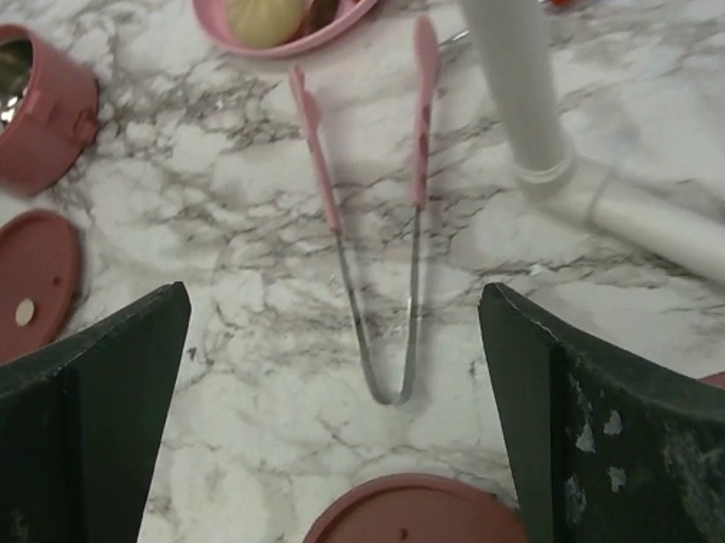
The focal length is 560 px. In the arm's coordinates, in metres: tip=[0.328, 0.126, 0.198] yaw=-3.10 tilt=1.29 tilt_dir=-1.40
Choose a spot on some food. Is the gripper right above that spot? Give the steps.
Food: at (265, 7)
Spot straight below the gripper: (482, 375)
Gap right in the image ≈ -0.112 m
Gap up in the image ≈ 0.246 m
Image right, in the arm's axes = (cos(yaw), sin(yaw)) = (cos(-3.10), sin(-3.10)) = (-0.999, -0.042)
Image up, in the arm's axes = (-sin(yaw), cos(yaw)) = (0.042, -0.999)
Move = gap right * image right + gap up * image up = -0.112 * (-0.999, -0.042) + 0.246 * (0.042, -0.999) = (0.122, -0.241) m
New position = tip + move = (0.328, 0.126) + (0.122, -0.241) = (0.450, -0.115) m
Length of the move = sqrt(0.122^2 + (-0.241)^2) = 0.270 m
Lined up (within 0.02 m)? 0.270 >= 0.02, so no
